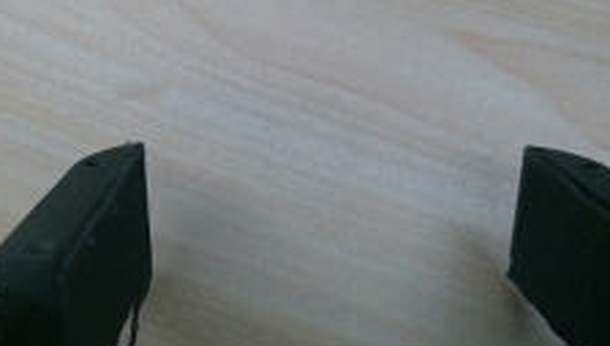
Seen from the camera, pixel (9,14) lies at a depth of 12.9 centimeters.
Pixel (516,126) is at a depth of 12.3 centimeters.
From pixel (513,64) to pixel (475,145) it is 2.2 centimeters.
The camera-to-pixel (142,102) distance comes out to 12.2 centimeters.
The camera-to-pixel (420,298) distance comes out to 10.9 centimeters.
